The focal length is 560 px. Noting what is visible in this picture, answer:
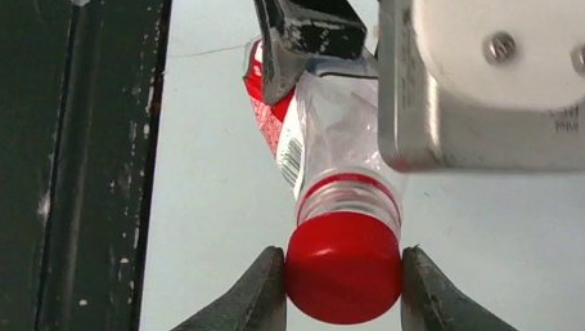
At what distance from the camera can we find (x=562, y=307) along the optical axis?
1.561ft

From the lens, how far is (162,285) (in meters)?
0.408

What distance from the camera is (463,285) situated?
0.458 metres

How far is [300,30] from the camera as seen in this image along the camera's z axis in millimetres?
145

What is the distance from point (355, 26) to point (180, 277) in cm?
30.6

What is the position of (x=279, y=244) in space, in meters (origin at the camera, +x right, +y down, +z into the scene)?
(-0.009, 0.061, 0.429)

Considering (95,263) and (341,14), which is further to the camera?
(95,263)

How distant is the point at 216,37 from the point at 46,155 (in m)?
0.148

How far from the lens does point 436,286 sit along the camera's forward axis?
0.346ft

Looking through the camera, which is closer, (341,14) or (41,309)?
(341,14)

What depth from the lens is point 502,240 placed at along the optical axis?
47.0cm

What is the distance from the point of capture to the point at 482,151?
0.100 m

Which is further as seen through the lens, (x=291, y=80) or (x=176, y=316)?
(x=176, y=316)

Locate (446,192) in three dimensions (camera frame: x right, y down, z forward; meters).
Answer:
(0.132, 0.023, 0.464)

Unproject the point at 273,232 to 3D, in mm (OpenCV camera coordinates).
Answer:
(-14, 52, 429)

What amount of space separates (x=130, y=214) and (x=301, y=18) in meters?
0.296

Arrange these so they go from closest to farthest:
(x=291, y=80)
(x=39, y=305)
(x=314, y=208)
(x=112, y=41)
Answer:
(x=314, y=208) → (x=291, y=80) → (x=39, y=305) → (x=112, y=41)

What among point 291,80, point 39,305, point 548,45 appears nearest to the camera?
point 548,45

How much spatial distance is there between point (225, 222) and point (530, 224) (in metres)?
0.269

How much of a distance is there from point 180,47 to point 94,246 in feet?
0.521

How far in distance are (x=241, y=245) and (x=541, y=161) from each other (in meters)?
0.338

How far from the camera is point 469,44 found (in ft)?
0.318

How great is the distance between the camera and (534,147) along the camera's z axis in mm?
101
